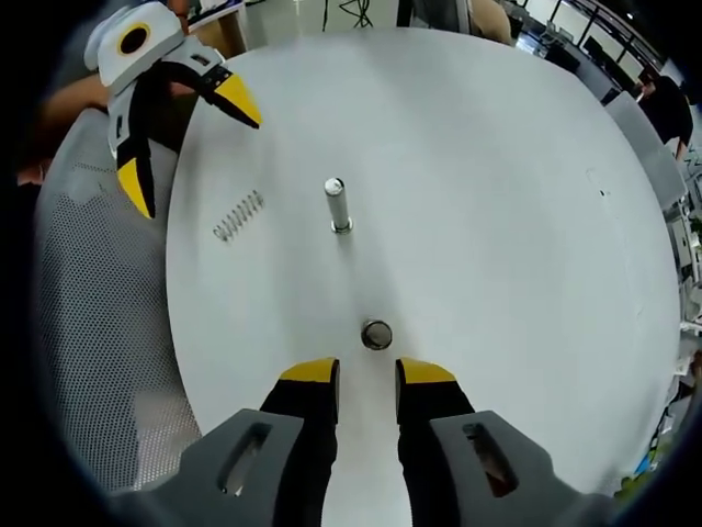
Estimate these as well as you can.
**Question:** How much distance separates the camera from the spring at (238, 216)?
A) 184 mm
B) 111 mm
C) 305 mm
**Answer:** A) 184 mm

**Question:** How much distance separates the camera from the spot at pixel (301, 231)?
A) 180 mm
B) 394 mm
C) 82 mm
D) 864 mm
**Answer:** A) 180 mm

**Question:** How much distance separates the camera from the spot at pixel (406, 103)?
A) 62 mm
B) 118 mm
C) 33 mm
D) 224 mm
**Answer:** D) 224 mm

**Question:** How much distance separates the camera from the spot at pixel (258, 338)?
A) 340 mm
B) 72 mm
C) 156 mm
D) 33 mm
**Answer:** C) 156 mm

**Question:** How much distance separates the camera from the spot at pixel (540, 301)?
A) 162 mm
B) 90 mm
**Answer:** A) 162 mm

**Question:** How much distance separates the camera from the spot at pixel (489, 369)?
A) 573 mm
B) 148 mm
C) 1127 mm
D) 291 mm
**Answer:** B) 148 mm

